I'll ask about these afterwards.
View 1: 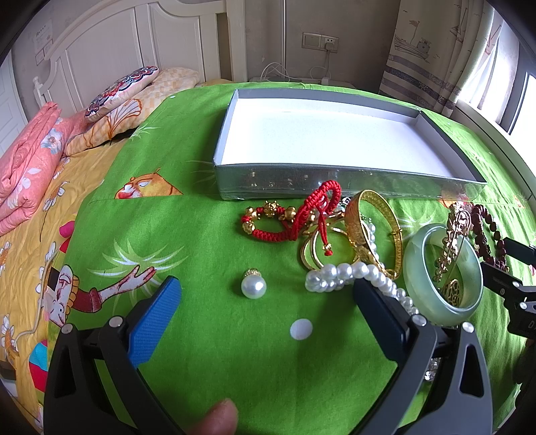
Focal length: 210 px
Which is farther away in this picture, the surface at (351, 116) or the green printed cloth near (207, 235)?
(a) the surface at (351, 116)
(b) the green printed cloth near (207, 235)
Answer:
(a) the surface at (351, 116)
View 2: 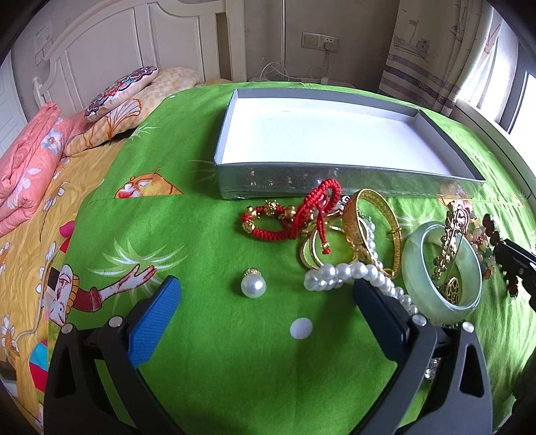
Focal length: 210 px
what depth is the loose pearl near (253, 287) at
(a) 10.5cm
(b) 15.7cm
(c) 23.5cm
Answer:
(a) 10.5cm
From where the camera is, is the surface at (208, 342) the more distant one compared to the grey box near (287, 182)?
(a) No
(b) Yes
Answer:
(a) No
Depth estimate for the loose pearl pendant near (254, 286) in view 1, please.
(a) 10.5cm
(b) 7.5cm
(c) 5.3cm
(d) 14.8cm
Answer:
(a) 10.5cm
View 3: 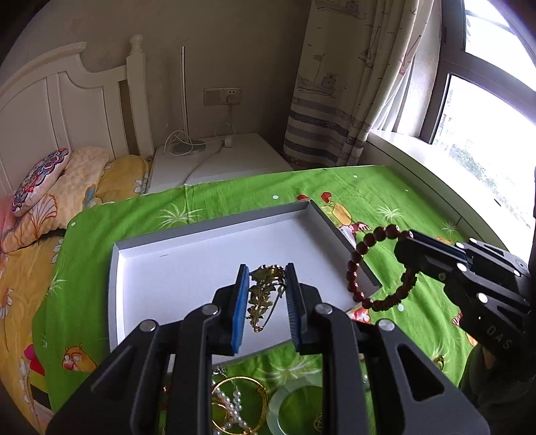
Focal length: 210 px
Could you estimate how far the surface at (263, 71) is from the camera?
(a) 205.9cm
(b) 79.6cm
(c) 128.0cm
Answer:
(b) 79.6cm
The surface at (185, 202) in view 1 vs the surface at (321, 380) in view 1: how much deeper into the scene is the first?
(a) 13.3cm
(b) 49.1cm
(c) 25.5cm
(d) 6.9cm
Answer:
(d) 6.9cm
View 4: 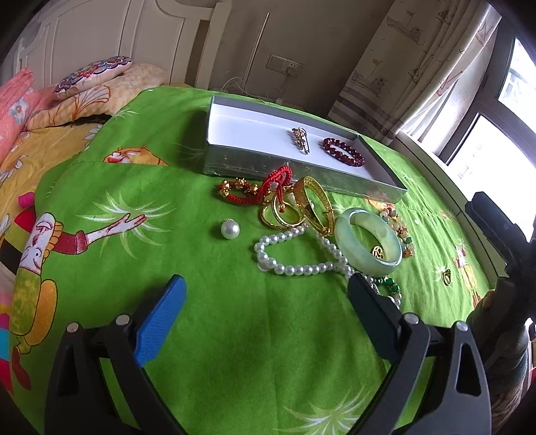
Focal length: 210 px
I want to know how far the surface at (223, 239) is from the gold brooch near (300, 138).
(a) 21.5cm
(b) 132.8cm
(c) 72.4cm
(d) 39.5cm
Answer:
(a) 21.5cm
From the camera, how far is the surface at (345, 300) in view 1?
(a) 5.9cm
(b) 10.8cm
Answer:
(b) 10.8cm
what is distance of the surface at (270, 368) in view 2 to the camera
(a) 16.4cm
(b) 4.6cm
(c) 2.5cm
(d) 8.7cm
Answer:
(d) 8.7cm
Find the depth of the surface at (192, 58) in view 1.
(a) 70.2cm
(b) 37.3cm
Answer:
(a) 70.2cm
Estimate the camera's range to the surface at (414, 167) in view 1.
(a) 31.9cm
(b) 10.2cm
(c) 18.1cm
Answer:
(c) 18.1cm
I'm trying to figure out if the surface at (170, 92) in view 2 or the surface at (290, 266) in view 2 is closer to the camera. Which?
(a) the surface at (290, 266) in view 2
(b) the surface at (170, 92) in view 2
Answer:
(a) the surface at (290, 266) in view 2
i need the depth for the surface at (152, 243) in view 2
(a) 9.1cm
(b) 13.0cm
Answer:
(b) 13.0cm
